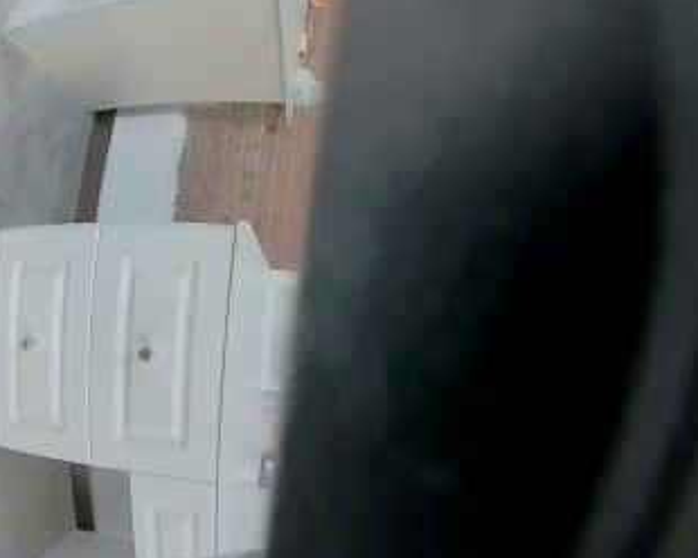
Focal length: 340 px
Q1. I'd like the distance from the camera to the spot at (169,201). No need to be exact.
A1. Roughly 1.09 m.

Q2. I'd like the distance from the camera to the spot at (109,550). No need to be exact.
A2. Roughly 0.75 m.

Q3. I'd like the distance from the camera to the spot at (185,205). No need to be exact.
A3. Roughly 1.11 m.

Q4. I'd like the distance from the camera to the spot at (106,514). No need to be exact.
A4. Roughly 0.85 m.

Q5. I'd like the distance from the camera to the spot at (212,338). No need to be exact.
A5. Roughly 0.45 m.

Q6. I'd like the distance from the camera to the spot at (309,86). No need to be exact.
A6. Roughly 1.06 m.

